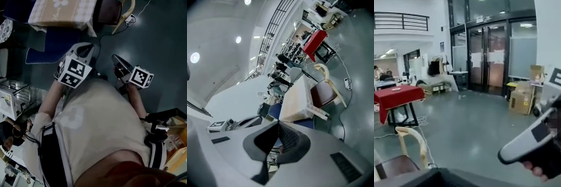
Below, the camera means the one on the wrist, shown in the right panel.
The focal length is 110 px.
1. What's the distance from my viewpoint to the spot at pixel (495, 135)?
1.91 m.
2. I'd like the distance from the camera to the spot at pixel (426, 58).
5.65 m.
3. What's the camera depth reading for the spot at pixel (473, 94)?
4.38 m.
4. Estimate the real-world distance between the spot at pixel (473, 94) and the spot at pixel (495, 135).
2.57 m.
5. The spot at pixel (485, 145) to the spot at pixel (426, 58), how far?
5.34 m.
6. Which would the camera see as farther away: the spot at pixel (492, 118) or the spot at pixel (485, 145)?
The spot at pixel (492, 118).
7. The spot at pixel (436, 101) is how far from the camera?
3.55 m.
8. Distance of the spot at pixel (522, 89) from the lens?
2.90 m.
